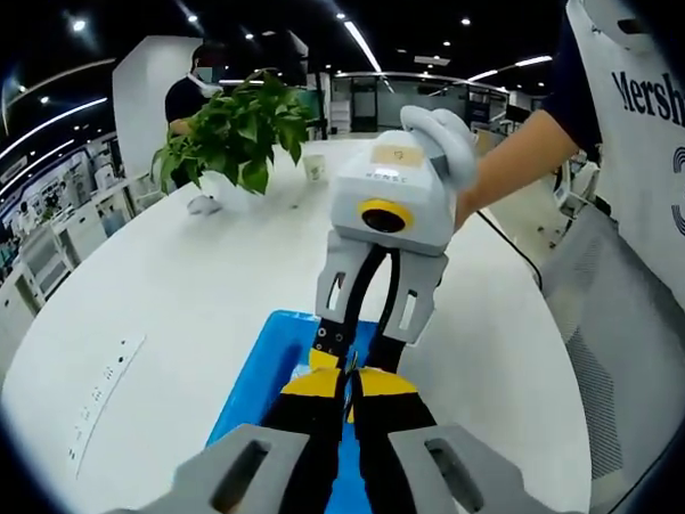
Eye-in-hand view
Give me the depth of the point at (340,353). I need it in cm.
15 cm
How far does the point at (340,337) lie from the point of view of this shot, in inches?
6 in
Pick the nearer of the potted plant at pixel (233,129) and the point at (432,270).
The point at (432,270)
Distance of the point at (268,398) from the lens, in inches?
8 in
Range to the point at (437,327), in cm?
26 cm
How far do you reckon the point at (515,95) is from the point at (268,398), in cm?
736 cm
